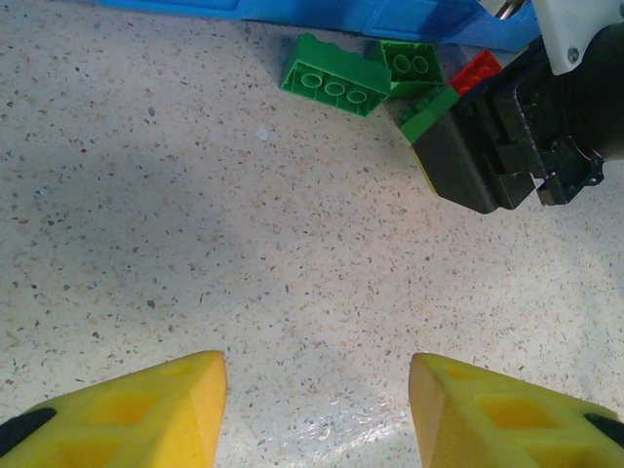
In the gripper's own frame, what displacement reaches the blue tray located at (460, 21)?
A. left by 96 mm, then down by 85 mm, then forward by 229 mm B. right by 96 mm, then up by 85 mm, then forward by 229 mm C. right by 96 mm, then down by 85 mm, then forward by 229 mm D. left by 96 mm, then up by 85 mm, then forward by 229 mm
B
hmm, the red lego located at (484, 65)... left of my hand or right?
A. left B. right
B
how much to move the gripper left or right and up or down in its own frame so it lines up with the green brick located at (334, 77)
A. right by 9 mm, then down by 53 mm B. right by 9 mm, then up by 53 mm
B
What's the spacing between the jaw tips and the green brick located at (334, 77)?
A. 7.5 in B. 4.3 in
A
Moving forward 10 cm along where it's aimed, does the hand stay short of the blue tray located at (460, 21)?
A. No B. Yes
B
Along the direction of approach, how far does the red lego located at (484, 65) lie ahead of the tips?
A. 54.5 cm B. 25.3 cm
B
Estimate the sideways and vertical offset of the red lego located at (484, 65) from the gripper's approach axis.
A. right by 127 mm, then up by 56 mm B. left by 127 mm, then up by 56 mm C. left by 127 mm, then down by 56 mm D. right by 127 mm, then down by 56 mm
A
